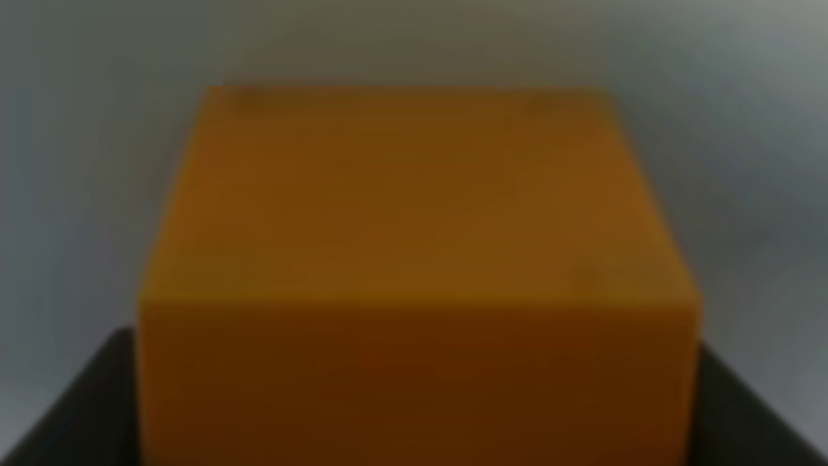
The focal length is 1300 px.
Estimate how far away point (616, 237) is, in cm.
10.3
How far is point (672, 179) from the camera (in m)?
0.134
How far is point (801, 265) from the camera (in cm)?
13.7
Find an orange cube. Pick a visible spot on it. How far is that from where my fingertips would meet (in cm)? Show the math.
Where the fingertips would meet: at (408, 377), depth ≈ 12.4 cm
Orange cube: at (415, 312), depth ≈ 9.4 cm
Ahead = object depth - fingertip depth = 9.4 - 12.4 = -3.0 cm
Right of the fingertips ≈ 0.0 cm
Down from the fingertips ≈ -1.2 cm
Total distance = sqrt(ahead^2 + right^2 + down^2) = sqrt((-3.0)^2 + 0.0^2 + (-1.2)^2) = 3.2 cm
